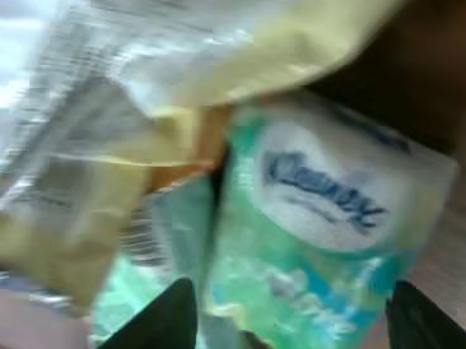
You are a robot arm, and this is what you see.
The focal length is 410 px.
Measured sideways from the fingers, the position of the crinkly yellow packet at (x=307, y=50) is 0.004 m right.
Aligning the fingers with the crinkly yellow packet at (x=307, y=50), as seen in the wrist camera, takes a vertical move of 0.054 m up.
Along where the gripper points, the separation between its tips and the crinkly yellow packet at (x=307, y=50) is 0.015 m.
